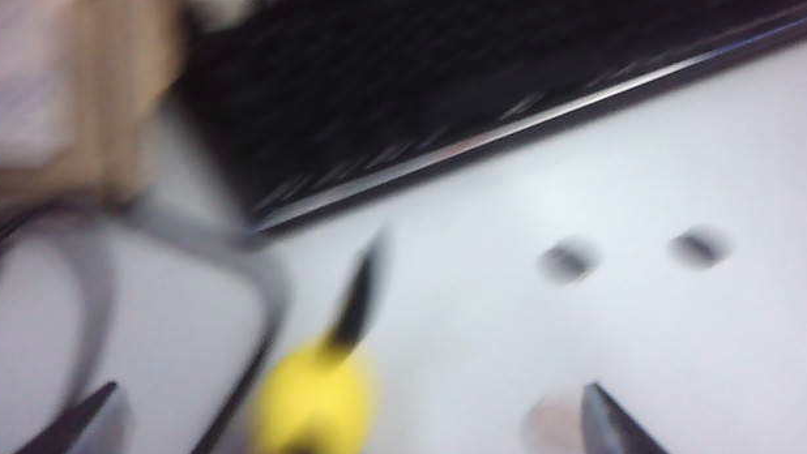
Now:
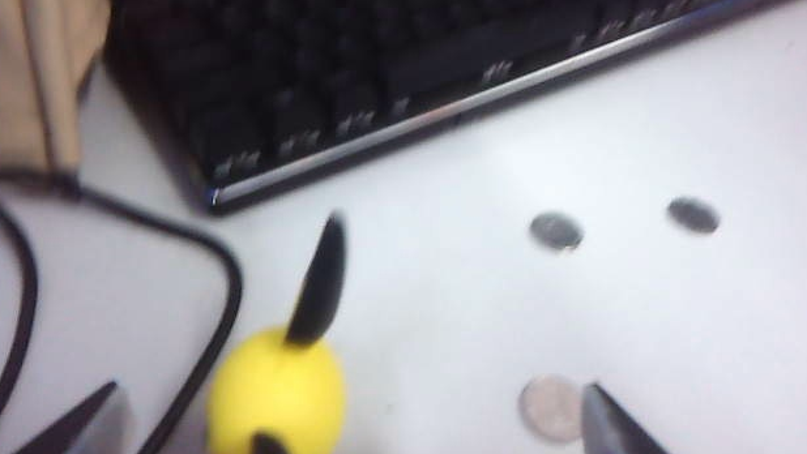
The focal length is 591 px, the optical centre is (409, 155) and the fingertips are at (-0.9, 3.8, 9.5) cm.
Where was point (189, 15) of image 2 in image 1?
[245, 57]
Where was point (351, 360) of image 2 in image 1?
[381, 375]
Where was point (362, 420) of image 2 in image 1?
[388, 430]
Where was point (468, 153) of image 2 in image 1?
[490, 184]
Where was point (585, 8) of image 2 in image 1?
[600, 50]
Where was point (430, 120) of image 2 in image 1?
[453, 153]
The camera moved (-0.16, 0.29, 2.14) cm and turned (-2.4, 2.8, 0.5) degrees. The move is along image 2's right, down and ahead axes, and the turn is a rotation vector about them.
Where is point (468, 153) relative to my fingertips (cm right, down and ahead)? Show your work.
In image 1: (490, 184)
Lens distortion: small
Corrected for the turn = (490, 184) rotated by (2.4, -2.8, -0.5) degrees = (461, 159)
Parallax in x = 461 - 468 = -7 px, too small to triangulate
Estimated depth ~ 24.5 cm
Right of the camera = (x - centre x) * depth / focal length = (468 - 409) * 24.5 / 591 = 2.4 cm
Down from the camera = (y - centre y) * depth / focal length = (153 - 155) * 24.5 / 591 = -0.1 cm
Offset = (right, down, depth) - fingertips = (2.4, -0.1, 24.5) - (-0.9, 3.8, 9.5) = (3.3, -3.9, 15.0) cm
Would the fingertips close on that exact spot? no
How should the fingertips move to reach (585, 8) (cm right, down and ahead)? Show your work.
In image 1: (600, 50)
Lens distortion: small
Corrected for the turn = (600, 50) rotated by (2.4, -2.8, -0.5) degrees = (569, 24)
Parallax in x = 569 - 585 = -16 px
Pixels from centre = 569 - 409 = 160 px
Depth = (focal length * move right - pixels from centre * move ahead) / parallax = (591 * (-0.16) - 160 * 2.14) / (-16) = (-94.56 - 342.4) / (-16) = -436.96 / (-16) = 27.3 cm
Right of the camera = (x - centre x) * depth / focal length = (585 - 409) * 27.3 / 591 = 8.1 cm
Down from the camera = (y - centre y) * depth / focal length = (8 - 155) * 27.3 / 591 = -6.8 cm
Offset = (right, down, depth) - fingertips = (8.1, -6.8, 27.3) - (-0.9, 3.8, 9.5) = (9.0, -10.6, 17.8) cm
Would the fingertips close on that exact spot? no
